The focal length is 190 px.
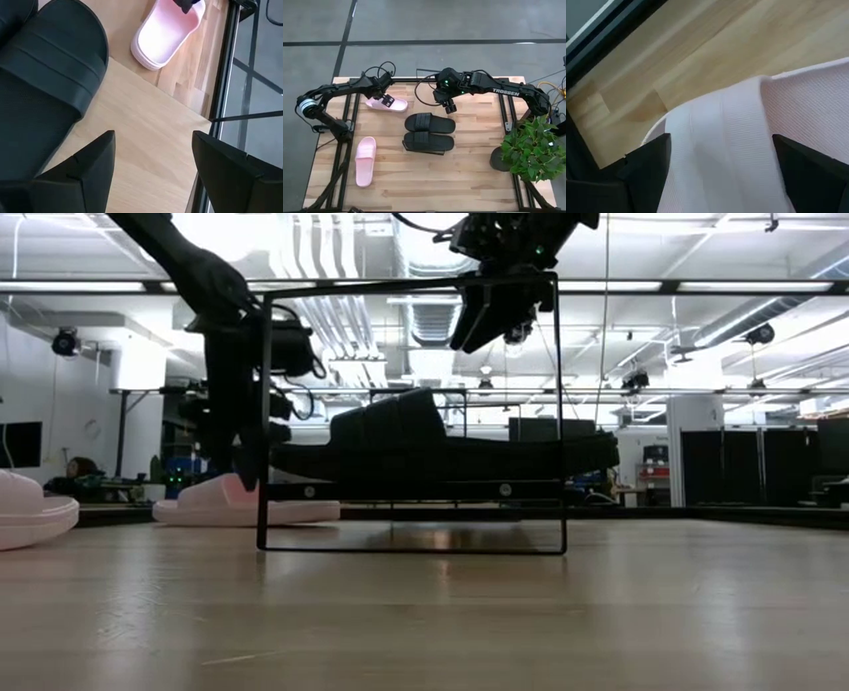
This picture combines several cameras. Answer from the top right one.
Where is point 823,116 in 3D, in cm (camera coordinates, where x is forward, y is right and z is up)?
(13.2, 8.1, -0.7)

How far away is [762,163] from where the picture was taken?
0.10 meters

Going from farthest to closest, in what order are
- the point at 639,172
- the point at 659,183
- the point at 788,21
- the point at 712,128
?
the point at 788,21 > the point at 712,128 > the point at 659,183 > the point at 639,172

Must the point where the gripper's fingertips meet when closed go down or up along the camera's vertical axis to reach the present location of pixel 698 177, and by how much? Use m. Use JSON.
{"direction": "down", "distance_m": 0.025}

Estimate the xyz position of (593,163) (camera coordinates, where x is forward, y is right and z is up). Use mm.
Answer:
(191, -116, -58)

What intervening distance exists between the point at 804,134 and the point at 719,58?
8.7 centimetres

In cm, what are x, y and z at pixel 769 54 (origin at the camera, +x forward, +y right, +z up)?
(14.9, 4.8, 4.0)

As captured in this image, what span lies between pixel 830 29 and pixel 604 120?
21.1cm

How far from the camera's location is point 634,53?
7.03 inches

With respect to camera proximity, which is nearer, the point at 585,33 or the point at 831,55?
the point at 831,55

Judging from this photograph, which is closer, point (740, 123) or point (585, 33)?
point (740, 123)

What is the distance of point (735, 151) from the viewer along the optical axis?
10.7 cm

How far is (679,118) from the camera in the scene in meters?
0.12

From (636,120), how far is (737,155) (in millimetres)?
113

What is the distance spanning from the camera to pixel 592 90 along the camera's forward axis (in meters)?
0.19

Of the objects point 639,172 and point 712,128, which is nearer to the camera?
point 639,172

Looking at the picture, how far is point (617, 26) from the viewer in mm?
169

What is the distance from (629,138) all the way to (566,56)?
0.326 ft

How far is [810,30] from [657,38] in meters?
0.12

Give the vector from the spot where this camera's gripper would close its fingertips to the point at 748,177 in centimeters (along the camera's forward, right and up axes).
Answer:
(-0.4, 1.5, -1.9)

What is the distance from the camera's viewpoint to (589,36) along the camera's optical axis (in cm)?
17.4

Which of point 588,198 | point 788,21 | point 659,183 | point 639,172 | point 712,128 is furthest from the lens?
point 788,21

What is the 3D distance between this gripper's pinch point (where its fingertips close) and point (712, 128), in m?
0.009

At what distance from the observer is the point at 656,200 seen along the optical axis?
3.25 inches

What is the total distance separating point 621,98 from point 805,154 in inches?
6.51

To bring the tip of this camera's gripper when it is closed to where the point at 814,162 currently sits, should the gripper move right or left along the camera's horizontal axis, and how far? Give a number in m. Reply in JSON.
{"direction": "right", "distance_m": 0.031}

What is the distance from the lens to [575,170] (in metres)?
0.18
